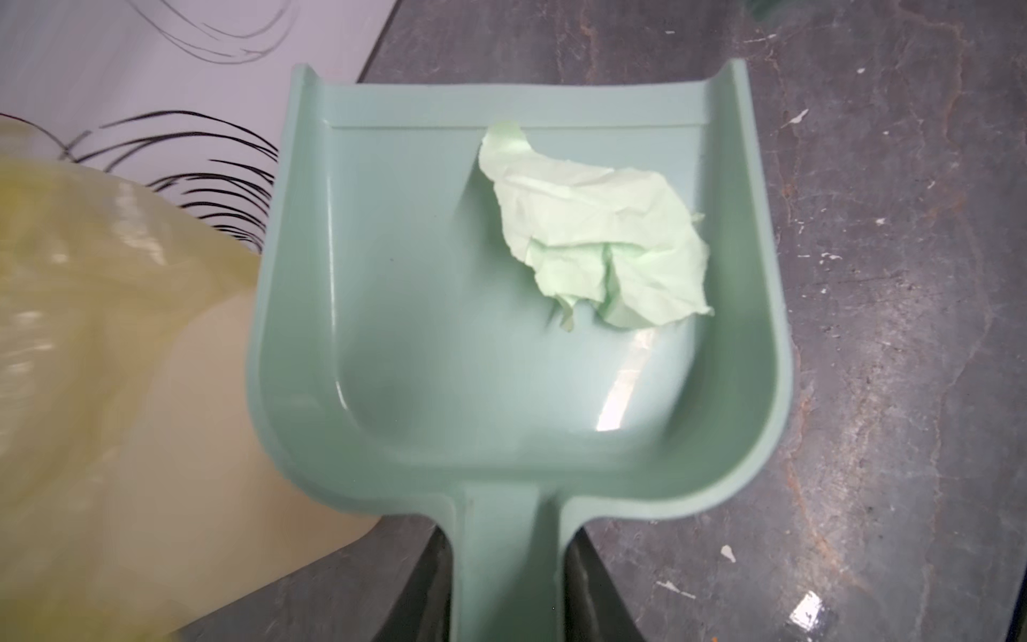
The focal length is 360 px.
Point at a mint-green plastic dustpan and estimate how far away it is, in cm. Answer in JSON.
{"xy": [429, 399], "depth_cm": 11.9}
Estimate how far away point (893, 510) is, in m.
0.231
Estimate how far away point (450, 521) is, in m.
0.081
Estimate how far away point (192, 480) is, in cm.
17.0
